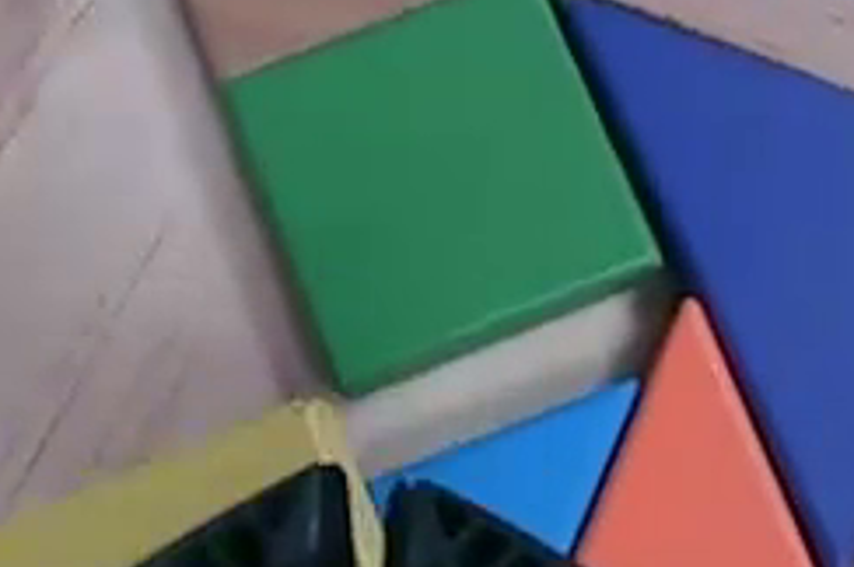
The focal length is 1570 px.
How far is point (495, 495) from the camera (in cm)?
15.4
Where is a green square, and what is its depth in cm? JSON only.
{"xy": [435, 166], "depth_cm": 16.1}
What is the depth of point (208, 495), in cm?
15.5
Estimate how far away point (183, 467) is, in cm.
15.6
